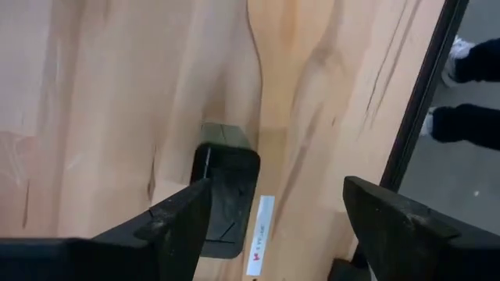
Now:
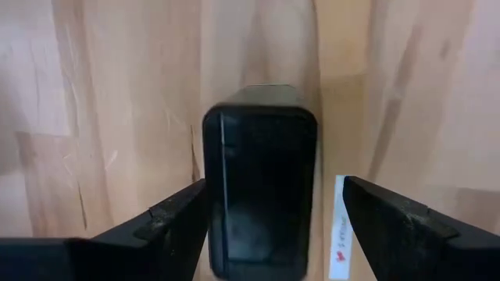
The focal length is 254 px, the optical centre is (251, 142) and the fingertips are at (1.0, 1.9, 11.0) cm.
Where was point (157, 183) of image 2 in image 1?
[114, 188]
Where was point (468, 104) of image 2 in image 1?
[344, 156]
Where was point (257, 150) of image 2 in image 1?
[227, 173]
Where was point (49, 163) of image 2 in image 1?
[3, 159]
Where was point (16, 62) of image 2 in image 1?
out of view
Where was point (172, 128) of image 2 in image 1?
[139, 143]
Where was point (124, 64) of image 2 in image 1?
[107, 86]
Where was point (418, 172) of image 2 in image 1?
[314, 197]
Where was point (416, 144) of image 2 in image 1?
[314, 177]
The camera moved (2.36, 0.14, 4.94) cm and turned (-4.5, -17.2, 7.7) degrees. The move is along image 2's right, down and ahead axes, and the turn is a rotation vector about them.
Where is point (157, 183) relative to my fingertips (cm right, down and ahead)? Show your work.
In image 1: (114, 188)
Lens distortion: small
Corrected for the turn = (114, 188) rotated by (4.5, 17.2, -7.7) degrees = (207, 175)
Disparity in x = 207 − 157 = 50 px
Pixels from centre = 207 − 251 = -44 px
Depth = (focal length × move right − pixels from centre × move ahead) ÷ disparity = (254 × 2.36 − (-44) × 4.94) ÷ 50 = (599.44 − (-217.36)) ÷ 50 = 816.8 ÷ 50 = 16.3 cm
Right of the camera = (x − centre x) × depth ÷ focal length = (157 − 251) × 16.3 ÷ 254 = -6.0 cm
Down from the camera = (y − centre y) × depth ÷ focal length = (183 − 142) × 16.3 ÷ 254 = 2.6 cm
Offset = (right, down, depth) − fingertips = (-6.0, 2.6, 16.3) − (1.0, 1.9, 11.0) = (-7.0, 0.7, 5.3) cm
Between the fingers? no
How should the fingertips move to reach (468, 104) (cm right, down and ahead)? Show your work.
In image 1: (344, 156)
Lens distortion: small, but there's too little parallax to triangulate reliably
Depth by eye ≈ 13.5 cm
Right of the camera ≈ 11.7 cm
Down from the camera ≈ -2.1 cm
Offset = (right, down, depth) − fingertips = (11.7, -2.1, 13.5) − (1.0, 1.9, 11.0) = (10.7, -4.0, 2.5) cm
Between the fingers? no
